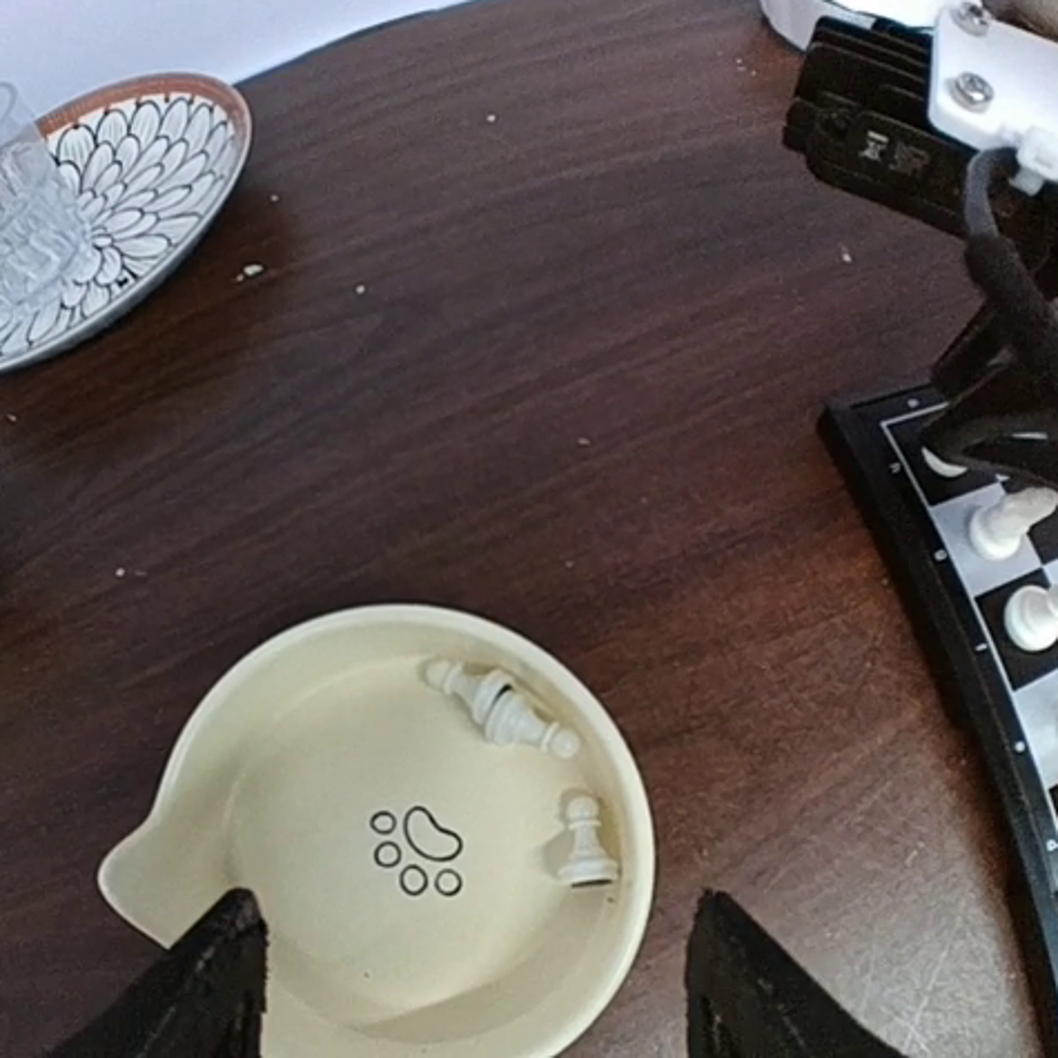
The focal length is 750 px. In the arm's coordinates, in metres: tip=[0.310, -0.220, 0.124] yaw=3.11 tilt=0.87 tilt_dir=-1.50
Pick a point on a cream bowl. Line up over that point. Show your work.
Cream bowl: at (297, 727)
Spot straight below the gripper: (523, 906)
Error right in the image ≈ -0.065 m
Error up in the image ≈ 0.050 m
Image right, in the arm's axes = (cos(yaw), sin(yaw)) = (cos(3.11), sin(3.11)) = (-1.000, 0.032)
Image up, in the arm's axes = (-sin(yaw), cos(yaw)) = (-0.032, -1.000)
Move = error right * image right + error up * image up = -0.065 * (-1.000, 0.032) + 0.050 * (-0.032, -1.000) = (0.063, -0.052) m
Target = tip + move = (0.310, -0.220) + (0.063, -0.052) = (0.373, -0.272) m
Length of the move = sqrt(0.063^2 + (-0.052)^2) = 0.082 m
Lined up already (within 0.02 m)? 0.082 >= 0.02, so no
